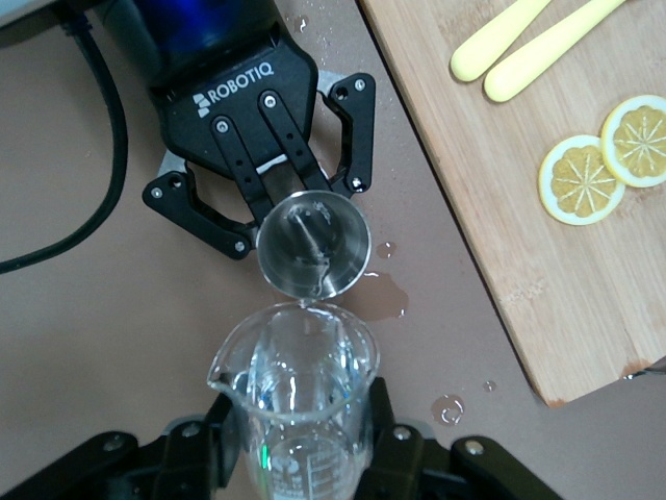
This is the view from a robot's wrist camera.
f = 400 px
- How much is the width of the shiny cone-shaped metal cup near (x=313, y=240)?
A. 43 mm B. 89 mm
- A
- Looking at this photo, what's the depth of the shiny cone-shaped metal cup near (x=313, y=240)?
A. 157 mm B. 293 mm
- A
